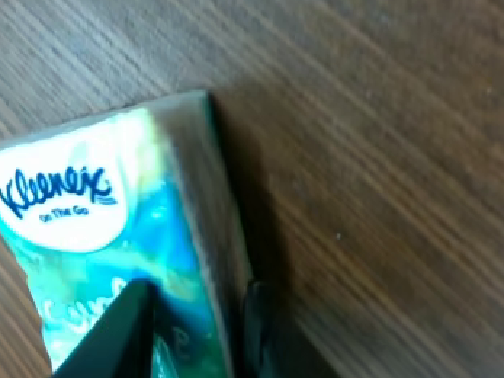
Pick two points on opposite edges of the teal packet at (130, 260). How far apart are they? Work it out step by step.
Physical size ~ 4.5 cm
Edges: (29, 288), (240, 231)
Size in pixels = sqrt((240 - 29)**2 + (288 - 231)**2) = 219 px
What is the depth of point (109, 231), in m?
0.084
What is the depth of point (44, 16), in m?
0.118
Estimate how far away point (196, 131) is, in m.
0.089
